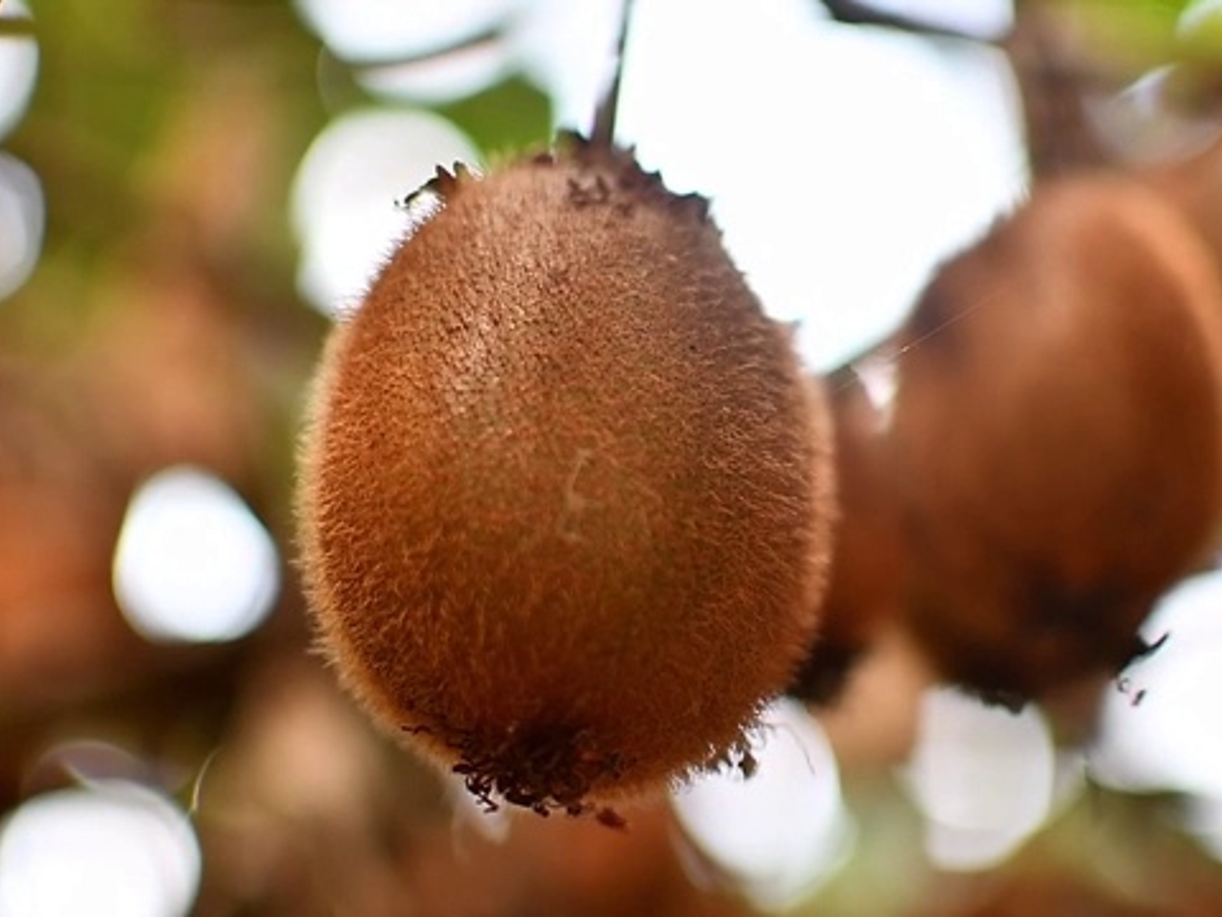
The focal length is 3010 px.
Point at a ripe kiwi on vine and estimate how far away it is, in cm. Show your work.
Position in the image: (563, 490)
Endpoints: (553, 149), (579, 811)
Apparent size = √((579 − 553)² + (811 − 149)²) = 663 px
Physical size ≈ 6.4 cm
Depth = focal length × physical size ÷ apparent size = 3010 × 6.4 ÷ 663 = 29.1 cm
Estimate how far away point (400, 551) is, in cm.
28.9
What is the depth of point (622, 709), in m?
0.28
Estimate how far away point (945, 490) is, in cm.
38.4
